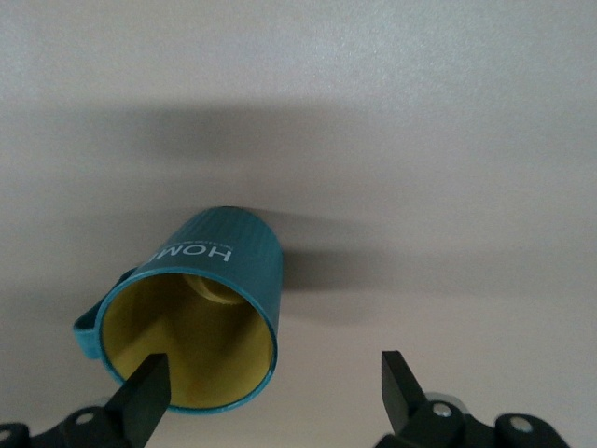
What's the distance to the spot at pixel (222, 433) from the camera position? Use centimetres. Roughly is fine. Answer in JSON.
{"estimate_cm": 31}
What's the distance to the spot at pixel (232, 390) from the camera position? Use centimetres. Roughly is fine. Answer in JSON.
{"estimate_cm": 18}
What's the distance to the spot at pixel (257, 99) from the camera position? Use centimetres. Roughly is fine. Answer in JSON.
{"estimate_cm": 21}
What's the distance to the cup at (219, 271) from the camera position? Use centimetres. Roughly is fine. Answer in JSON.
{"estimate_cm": 16}
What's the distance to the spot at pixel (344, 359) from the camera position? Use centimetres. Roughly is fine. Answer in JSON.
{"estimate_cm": 28}
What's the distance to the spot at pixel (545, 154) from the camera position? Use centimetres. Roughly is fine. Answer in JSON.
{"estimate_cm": 22}
